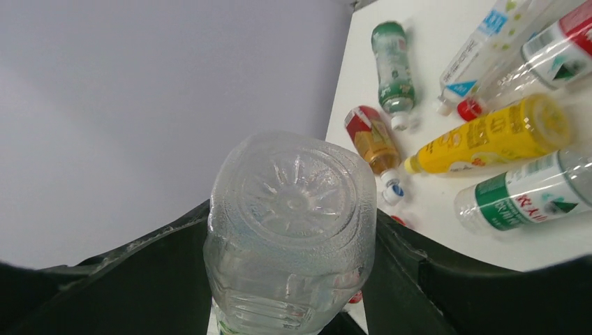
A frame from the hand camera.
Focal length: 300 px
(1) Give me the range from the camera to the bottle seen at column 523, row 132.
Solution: 31.3 cm.
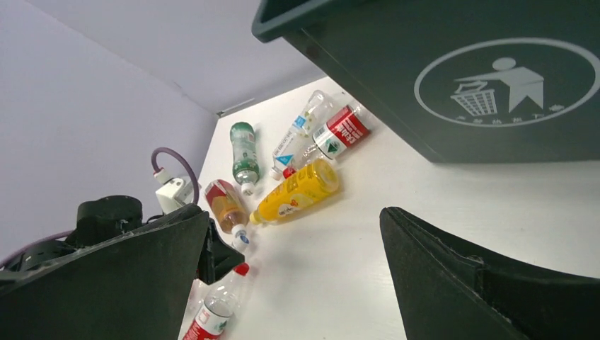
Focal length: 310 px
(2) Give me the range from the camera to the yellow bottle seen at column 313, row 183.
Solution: 53.8 cm.
